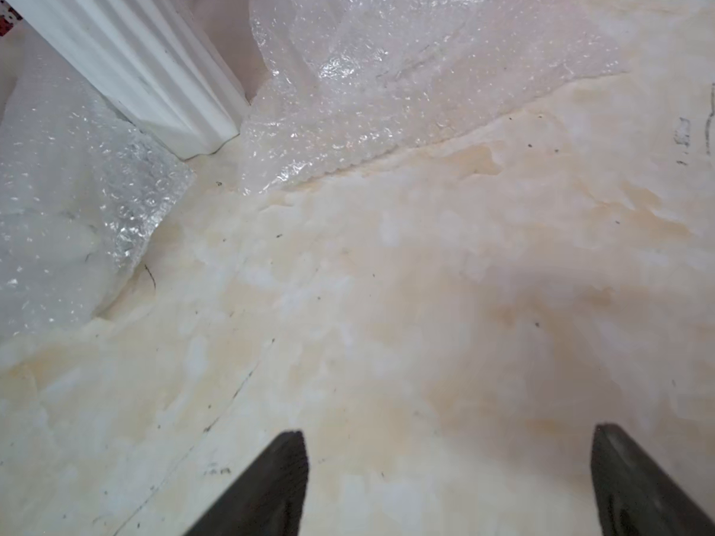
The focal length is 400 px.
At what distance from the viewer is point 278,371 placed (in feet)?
0.834

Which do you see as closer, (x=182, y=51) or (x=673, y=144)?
(x=673, y=144)

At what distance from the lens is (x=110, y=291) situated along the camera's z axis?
30.8cm

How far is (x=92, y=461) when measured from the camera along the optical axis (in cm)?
27.0

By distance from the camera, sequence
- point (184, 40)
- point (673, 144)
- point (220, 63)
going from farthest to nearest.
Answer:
point (220, 63), point (184, 40), point (673, 144)

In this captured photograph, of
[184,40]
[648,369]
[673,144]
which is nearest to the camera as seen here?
[648,369]

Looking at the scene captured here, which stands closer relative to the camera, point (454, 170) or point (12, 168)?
point (454, 170)

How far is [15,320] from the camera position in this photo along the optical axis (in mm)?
319

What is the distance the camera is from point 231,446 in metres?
0.245

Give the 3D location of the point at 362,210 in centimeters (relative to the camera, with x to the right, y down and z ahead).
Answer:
(0.6, -3.9, 28.5)

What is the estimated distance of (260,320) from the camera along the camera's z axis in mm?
273

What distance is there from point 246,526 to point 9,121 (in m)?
0.365

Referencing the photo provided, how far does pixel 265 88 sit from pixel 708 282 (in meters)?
0.338

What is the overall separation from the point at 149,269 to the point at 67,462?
113mm

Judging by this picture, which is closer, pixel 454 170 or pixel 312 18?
pixel 454 170

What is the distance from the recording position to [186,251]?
318 millimetres

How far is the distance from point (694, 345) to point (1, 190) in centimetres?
41.6

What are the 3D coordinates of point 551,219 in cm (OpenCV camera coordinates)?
(12.5, -2.9, 23.5)

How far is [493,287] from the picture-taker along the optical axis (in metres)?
0.229

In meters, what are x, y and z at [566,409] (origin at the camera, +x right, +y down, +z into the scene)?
(0.107, 0.068, 0.191)

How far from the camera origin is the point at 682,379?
0.579ft

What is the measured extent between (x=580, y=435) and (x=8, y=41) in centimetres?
70.7

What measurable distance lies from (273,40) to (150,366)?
9.47 inches
